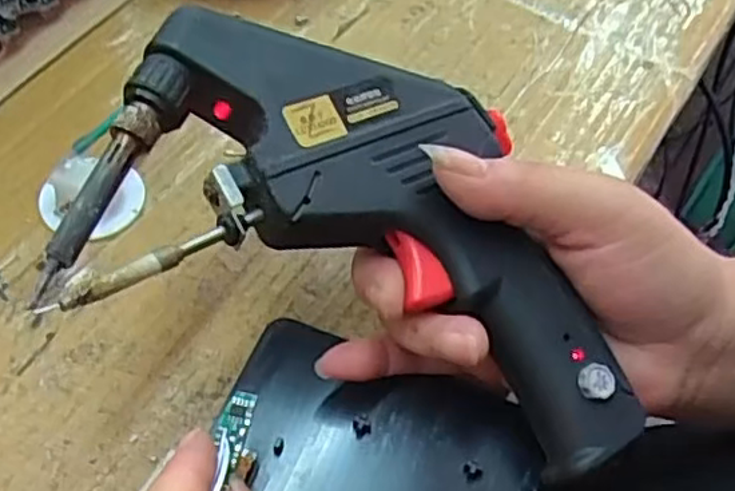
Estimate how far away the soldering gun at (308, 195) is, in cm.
25.0
